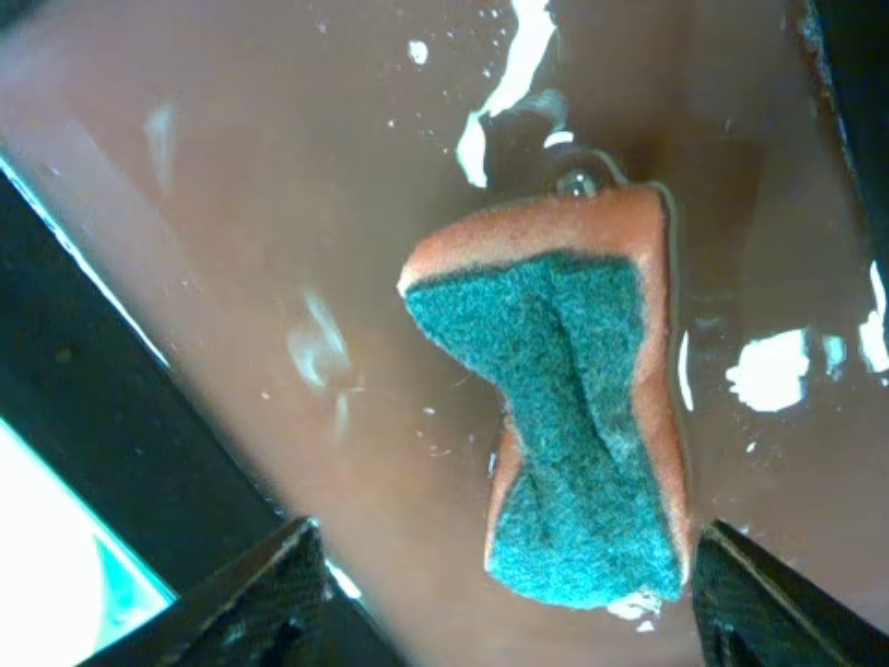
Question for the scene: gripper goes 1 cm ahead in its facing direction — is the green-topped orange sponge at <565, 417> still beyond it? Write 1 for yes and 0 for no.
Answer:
1
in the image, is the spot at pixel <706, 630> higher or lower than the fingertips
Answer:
Lower
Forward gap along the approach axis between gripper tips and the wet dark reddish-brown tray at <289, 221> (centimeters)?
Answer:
Approx. 6.8 cm
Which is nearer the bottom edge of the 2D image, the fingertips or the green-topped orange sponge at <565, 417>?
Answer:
The fingertips
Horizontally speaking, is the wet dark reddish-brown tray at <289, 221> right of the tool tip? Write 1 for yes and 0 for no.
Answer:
0
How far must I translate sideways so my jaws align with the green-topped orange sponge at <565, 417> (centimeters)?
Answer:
Right 1.1 cm
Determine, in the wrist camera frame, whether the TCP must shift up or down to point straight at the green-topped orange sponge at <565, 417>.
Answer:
Up
